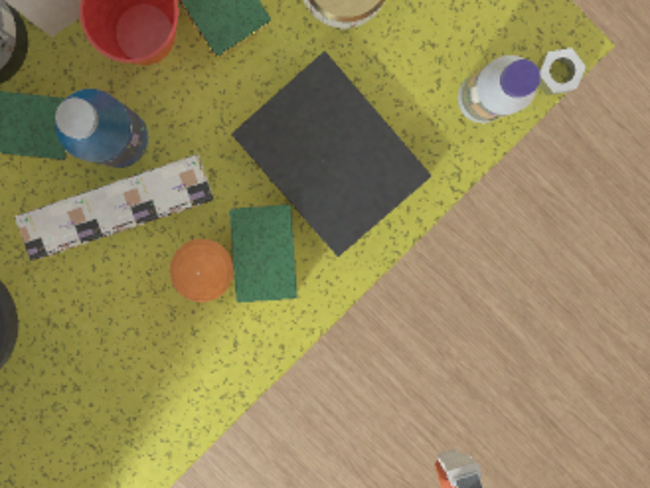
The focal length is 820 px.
the camera and the bottle located at (101, 129) more than 2000 mm apart? (Y/N)

N

What's the camera depth reading for the nut located at (571, 72)? Use a full sentence.

From where the picture was taken, the nut located at (571, 72) is about 815 mm away.

What's the z-distance of pixel (115, 206) from the camera? Use a full sentence.

The range from the camera to pixel (115, 206) is 764 mm.

Please estimate how far the bottle located at (101, 129) lies from pixel (311, 172). Use a full sentence.

Between the bottle located at (101, 129) and pixel (311, 172), the distance is 222 mm.

Say the depth of pixel (131, 26). Use a full sentence.

From where the picture was taken, pixel (131, 26) is about 790 mm away.

